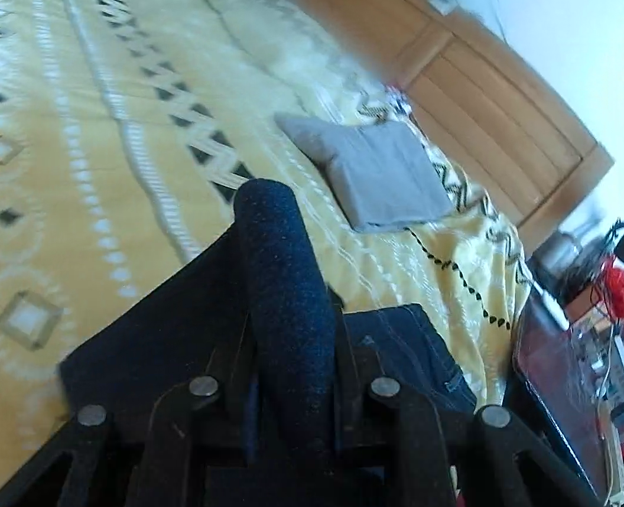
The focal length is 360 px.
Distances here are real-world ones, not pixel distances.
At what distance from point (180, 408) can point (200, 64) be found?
776mm

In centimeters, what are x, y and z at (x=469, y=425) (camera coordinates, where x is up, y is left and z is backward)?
(-4.0, -3.6, -7.1)

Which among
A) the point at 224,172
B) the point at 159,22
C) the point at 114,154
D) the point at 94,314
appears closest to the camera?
the point at 94,314

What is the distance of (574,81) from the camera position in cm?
80.8

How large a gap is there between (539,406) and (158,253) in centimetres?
53.7

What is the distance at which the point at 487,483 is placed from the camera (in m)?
0.054

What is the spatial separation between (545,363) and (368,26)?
1.202m

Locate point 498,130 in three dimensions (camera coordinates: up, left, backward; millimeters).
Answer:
(359, -568, -947)

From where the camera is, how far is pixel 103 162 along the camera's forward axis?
0.360 metres

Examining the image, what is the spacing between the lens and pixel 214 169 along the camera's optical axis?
0.483m

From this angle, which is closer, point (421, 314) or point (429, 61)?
point (421, 314)

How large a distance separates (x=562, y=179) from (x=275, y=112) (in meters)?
0.832

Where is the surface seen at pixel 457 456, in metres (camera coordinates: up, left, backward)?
(-0.045, -0.033, -0.067)

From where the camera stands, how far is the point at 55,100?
1.175 ft

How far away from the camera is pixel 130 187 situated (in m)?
0.369

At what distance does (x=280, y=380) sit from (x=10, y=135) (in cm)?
41.0

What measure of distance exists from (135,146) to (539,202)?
103.5 cm

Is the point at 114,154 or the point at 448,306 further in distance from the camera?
the point at 448,306

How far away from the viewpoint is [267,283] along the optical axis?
4.36 inches

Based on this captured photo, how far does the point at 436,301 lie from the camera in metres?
0.537

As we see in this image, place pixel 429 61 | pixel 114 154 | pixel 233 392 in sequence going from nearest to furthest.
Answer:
pixel 233 392, pixel 114 154, pixel 429 61

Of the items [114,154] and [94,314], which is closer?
[94,314]

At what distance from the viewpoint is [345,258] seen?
0.539 m
